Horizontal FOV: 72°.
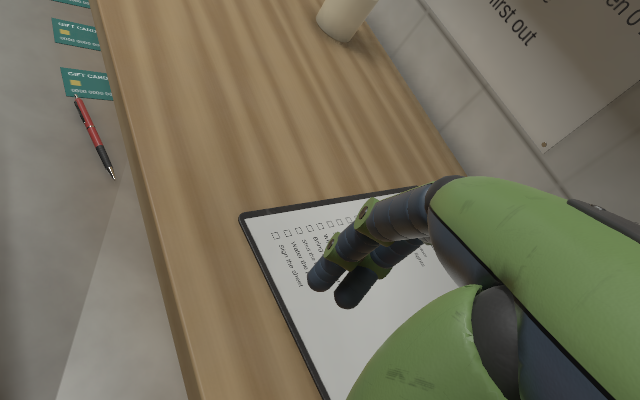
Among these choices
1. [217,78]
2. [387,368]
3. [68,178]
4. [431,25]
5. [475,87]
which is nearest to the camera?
[387,368]

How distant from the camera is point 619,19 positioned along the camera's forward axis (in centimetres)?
58.2

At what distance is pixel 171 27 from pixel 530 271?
1.942 ft

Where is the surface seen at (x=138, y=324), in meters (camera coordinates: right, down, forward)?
(-0.188, 0.129, 0.455)

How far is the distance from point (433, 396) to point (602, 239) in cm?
3.8

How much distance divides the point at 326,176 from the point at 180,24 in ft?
0.921

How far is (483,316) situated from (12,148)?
567 millimetres

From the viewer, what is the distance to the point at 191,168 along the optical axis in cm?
44.7

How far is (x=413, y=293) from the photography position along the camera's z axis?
50.5 cm

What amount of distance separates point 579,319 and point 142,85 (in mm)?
497

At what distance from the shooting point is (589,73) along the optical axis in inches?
24.08

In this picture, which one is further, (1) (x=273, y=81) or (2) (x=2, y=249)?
(1) (x=273, y=81)

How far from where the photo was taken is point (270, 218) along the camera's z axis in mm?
457

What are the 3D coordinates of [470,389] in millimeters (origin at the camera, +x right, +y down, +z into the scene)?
(25, 31, 72)

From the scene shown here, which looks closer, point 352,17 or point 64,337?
point 64,337

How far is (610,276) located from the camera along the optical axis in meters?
0.063

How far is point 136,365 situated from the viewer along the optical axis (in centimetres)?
43.1

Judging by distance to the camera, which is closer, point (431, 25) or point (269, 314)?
point (269, 314)

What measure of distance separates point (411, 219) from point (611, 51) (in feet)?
2.008

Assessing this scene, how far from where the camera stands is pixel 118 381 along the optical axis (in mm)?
415

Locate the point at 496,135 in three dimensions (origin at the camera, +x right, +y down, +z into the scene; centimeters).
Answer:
(28.9, -10.6, 72.1)

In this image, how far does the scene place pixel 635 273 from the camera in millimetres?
62

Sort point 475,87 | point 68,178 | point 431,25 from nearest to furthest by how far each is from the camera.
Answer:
point 68,178, point 475,87, point 431,25
